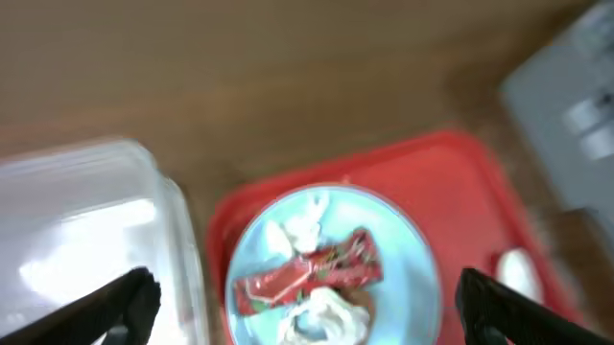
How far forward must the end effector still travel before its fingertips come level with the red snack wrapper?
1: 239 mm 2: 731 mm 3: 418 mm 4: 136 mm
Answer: 4
